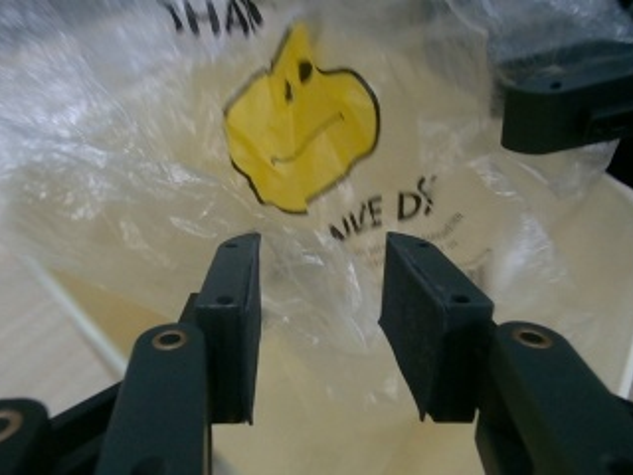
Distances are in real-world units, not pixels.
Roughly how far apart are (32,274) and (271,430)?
163mm

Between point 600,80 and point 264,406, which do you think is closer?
point 600,80

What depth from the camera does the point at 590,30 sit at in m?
0.132

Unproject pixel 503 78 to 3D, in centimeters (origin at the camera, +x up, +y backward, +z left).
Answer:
(5.1, -14.2, -6.0)

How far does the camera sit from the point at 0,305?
224 millimetres

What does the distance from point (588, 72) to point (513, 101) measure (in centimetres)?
2.0

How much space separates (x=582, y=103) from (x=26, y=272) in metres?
0.275

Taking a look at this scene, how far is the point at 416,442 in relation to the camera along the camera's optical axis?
235mm

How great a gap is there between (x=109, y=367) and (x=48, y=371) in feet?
0.099

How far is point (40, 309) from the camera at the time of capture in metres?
0.229

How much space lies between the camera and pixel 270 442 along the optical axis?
217 millimetres

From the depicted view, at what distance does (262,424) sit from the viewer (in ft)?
0.725

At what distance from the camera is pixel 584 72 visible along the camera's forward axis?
0.416 feet

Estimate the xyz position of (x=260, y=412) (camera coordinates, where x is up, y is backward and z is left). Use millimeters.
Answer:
(-92, -224, 30)

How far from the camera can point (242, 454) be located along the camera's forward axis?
8.30 inches
